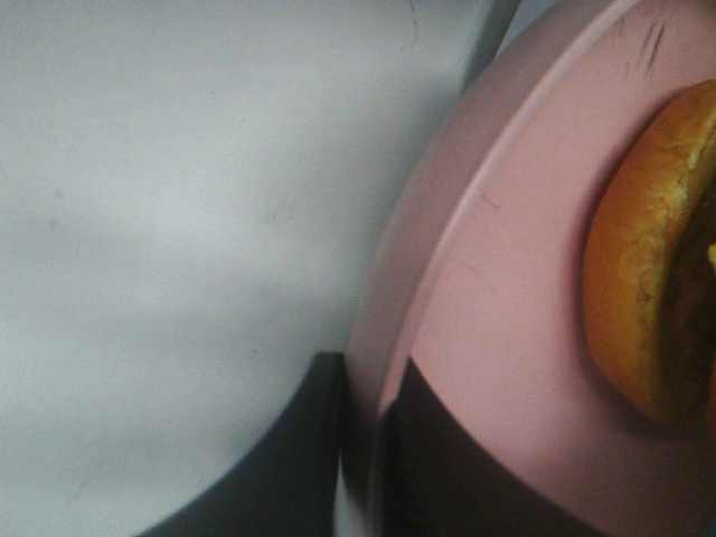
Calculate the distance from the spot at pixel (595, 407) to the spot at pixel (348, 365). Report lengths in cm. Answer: Roughly 8.4 cm.
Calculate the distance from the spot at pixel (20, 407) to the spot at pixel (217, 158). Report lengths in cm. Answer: Roughly 11.1 cm.
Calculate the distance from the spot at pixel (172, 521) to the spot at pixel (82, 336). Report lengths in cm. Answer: Roughly 16.1 cm.
